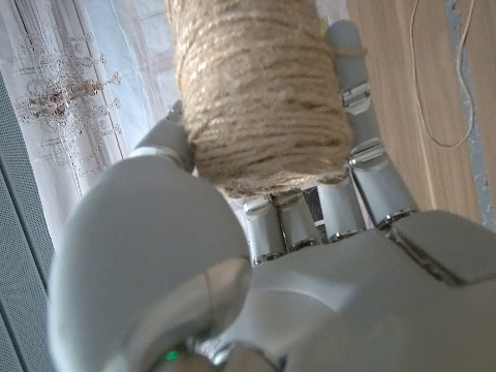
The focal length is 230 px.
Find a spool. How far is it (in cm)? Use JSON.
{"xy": [267, 124], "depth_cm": 7.6}
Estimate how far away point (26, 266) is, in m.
1.109
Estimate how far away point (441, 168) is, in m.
0.351
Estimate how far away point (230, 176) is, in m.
0.082
